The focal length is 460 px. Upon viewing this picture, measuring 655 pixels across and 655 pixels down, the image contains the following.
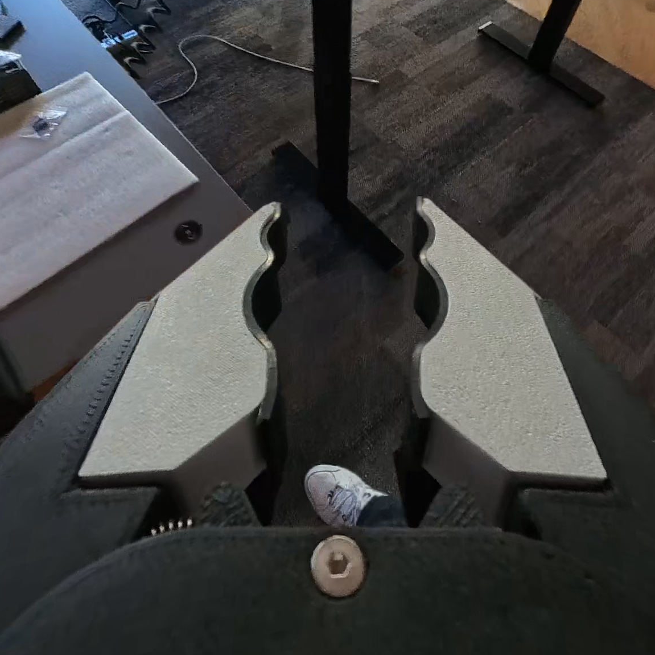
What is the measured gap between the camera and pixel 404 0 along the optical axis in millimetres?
1740

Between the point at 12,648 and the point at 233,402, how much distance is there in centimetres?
3.5

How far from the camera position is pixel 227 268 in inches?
4.10

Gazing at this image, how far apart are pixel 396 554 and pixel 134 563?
0.029 metres

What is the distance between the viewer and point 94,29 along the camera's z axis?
1.604m

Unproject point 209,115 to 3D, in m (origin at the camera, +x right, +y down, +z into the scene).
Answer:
(-0.412, -0.755, 1.523)

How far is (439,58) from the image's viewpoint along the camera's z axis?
161.2 cm

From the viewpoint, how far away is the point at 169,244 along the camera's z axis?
1.780 ft

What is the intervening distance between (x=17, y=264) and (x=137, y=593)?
590 mm

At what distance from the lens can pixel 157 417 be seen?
76 mm

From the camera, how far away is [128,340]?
3.49 inches

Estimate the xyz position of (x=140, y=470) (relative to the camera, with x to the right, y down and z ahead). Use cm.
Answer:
(-2.6, 1.9, 7.0)

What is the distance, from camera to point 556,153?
4.734 ft

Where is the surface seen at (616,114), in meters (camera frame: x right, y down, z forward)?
(1.054, -0.779, 1.498)

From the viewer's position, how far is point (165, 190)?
56.6cm
